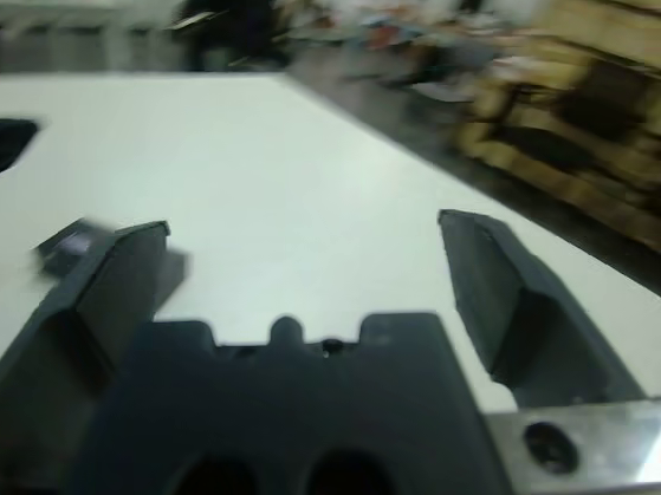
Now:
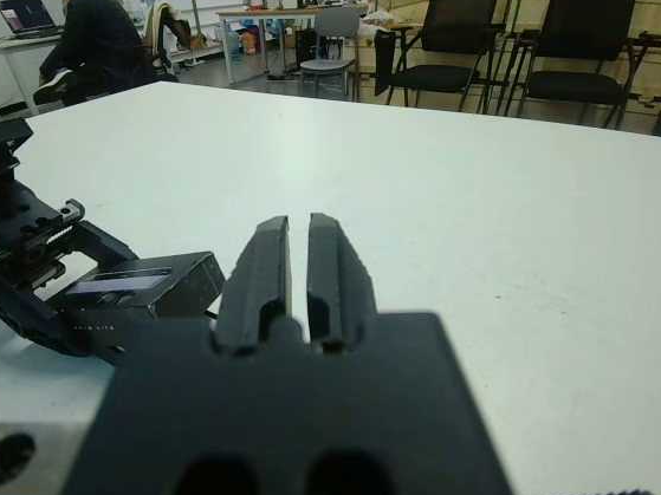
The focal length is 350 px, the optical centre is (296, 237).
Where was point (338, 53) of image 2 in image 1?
[456, 82]
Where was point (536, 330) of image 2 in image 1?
out of view
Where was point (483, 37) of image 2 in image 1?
[617, 124]
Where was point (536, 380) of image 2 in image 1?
out of view
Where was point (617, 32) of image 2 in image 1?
out of view
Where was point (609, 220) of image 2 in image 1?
out of view
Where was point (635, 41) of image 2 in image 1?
out of view
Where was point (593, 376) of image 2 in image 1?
out of view
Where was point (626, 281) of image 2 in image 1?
out of view
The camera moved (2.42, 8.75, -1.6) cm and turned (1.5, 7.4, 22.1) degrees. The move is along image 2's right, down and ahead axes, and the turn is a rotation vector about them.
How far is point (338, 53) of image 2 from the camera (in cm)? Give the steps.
In image 1: (456, 82)
Lens distortion: small
Without the rotation = (456, 82) rotated by (-1.5, -7.4, -22.1) degrees = (340, 60)
Shift in y = 60 - 53 = 7 px, too small to triangulate
Depth by eye: about 309.4 cm
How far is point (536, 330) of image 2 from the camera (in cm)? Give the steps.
In image 1: out of view, so can't triangulate
Depth by eye: about 22.2 cm
